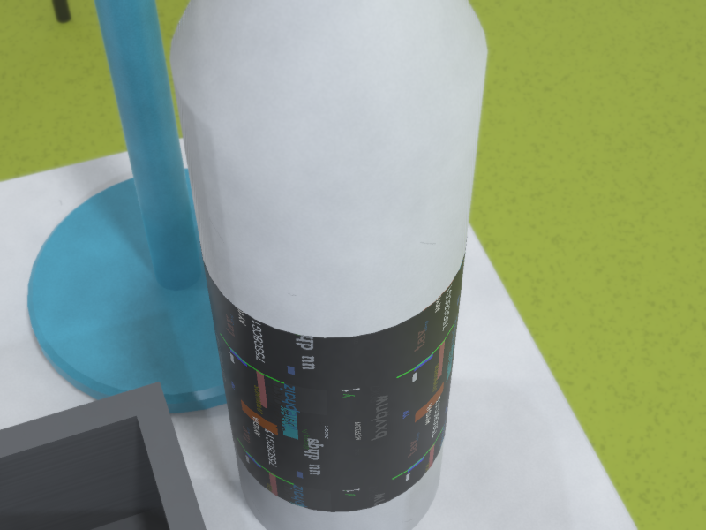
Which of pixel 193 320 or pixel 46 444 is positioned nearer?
pixel 46 444

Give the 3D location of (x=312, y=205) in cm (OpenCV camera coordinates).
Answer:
(-1.1, -1.6, 30.3)

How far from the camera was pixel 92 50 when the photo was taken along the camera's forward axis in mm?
2108

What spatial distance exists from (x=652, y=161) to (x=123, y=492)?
1.601 m

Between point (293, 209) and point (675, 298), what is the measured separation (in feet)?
4.995

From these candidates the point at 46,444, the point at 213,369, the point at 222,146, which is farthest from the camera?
the point at 213,369

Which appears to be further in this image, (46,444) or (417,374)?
(46,444)

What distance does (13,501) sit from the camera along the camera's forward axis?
438mm

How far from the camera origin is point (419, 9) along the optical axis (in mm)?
285

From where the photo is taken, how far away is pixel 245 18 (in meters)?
0.282

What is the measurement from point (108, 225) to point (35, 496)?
165 millimetres

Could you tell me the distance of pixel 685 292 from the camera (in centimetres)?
174.6

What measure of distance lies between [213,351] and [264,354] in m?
0.155

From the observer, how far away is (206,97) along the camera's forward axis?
29.6 cm

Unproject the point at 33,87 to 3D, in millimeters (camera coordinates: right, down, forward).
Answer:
(-572, -319, 2046)

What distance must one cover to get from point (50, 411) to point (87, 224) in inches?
3.95

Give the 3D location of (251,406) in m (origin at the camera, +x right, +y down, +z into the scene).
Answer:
(-0.035, 0.050, 0.401)

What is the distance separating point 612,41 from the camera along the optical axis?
2119mm

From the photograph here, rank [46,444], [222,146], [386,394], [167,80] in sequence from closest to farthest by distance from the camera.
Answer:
[222,146]
[386,394]
[46,444]
[167,80]

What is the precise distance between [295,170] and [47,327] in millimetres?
270

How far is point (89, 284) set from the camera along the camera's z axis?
542 millimetres

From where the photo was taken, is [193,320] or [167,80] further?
[193,320]

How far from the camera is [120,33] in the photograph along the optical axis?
42.0 cm
